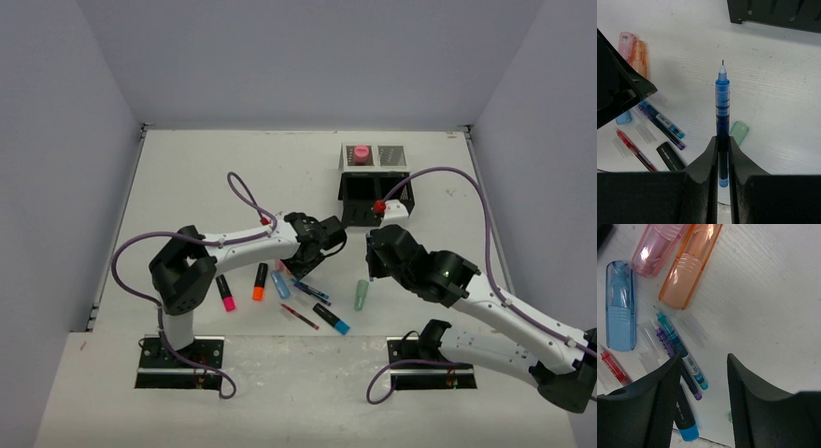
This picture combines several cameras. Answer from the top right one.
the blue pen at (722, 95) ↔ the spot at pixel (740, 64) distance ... 8.3 inches.
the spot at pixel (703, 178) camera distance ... 2.8 inches.
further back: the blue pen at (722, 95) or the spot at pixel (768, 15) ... The spot at pixel (768, 15).
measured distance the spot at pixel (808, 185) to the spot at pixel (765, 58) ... 11.9 inches.
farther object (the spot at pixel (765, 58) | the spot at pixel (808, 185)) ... The spot at pixel (765, 58).
